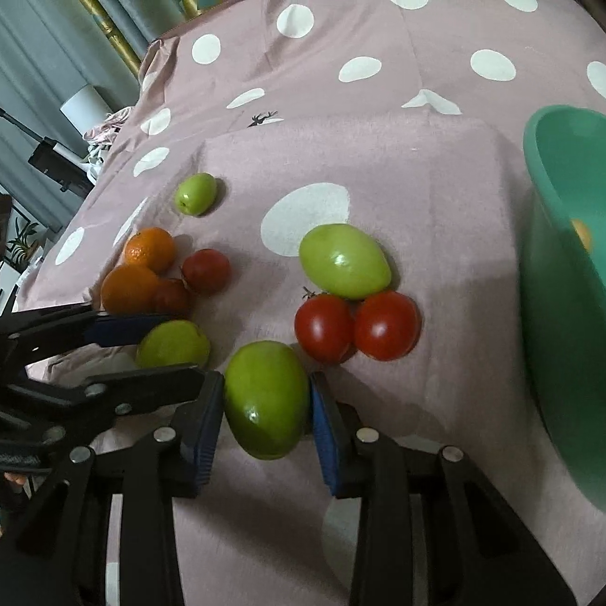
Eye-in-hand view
Question: With the gripper fingers opening to 7 centimetres, is the big green fruit at (265,377) too wide to fit between them? Return a boolean.
Answer: False

Question: The big green fruit at (265,377) is the target. Which way does the pink spotted cloth at (383,117) have to move in the image to reach it, right or left?
Answer: left

Question: Relative to where the big green fruit at (265,377) is, is the pink spotted cloth at (383,117) farther from the lens or closer to it?
Answer: farther

Question: If the pink spotted cloth at (383,117) were slid to the big green fruit at (265,377), which way would it move in the image, down or up?
Answer: down

